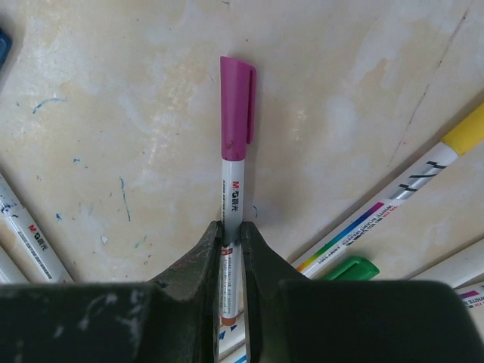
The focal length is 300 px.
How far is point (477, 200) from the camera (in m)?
0.144
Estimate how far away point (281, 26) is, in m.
0.117
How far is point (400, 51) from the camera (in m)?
0.119
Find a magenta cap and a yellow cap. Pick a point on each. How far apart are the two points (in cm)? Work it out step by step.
Magenta cap: at (237, 75), depth ≈ 11.6 cm
Yellow cap: at (466, 135), depth ≈ 12.4 cm
Gap across the image ≈ 9.9 cm
Depth gap = 12.4 - 11.6 = 0.8 cm
Distance = sqrt(gap across the image^2 + depth gap^2) = sqrt(9.9^2 + 0.8^2) = 9.9 cm
